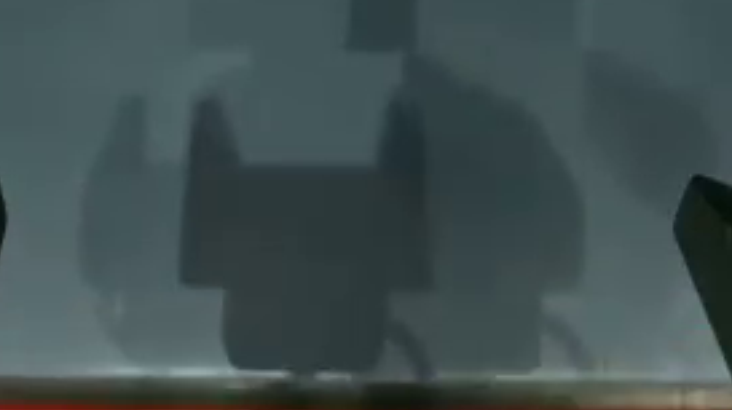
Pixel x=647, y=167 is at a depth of 243 mm.
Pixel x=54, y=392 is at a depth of 228 mm.
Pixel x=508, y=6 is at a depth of 247 mm.
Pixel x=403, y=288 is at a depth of 236 mm.
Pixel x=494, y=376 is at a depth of 234 mm.
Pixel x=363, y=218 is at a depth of 238 mm.
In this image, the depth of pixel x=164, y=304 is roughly 232 mm.
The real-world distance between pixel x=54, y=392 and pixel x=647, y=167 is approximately 168 mm.
